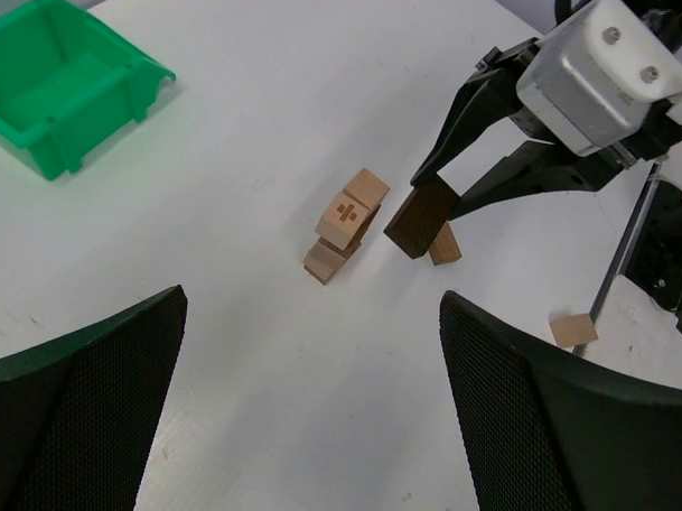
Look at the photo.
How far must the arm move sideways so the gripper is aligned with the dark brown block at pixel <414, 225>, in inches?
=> It comes to 2.5 inches to the right.
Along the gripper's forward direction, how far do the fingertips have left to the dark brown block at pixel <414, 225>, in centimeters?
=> Something like 12.0 centimeters.
